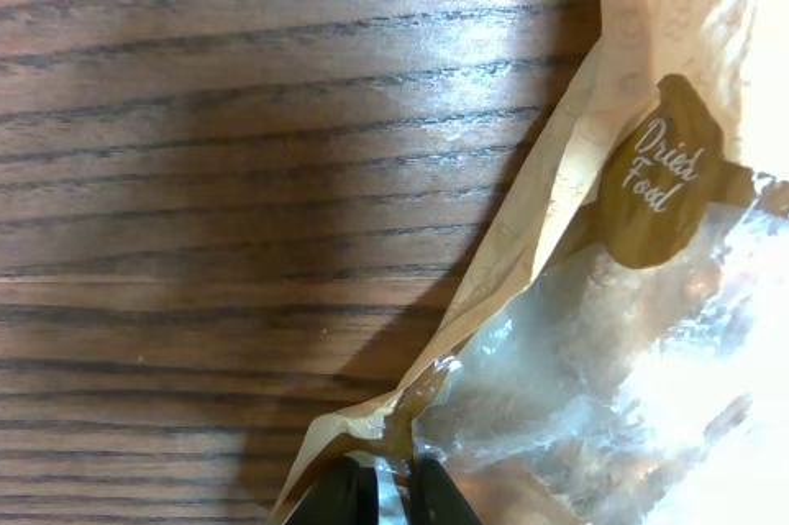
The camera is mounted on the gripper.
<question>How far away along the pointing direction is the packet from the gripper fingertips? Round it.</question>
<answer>0.01 metres.</answer>
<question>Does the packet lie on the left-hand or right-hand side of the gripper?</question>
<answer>Right.</answer>
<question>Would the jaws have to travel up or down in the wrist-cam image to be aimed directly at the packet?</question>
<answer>Up.</answer>
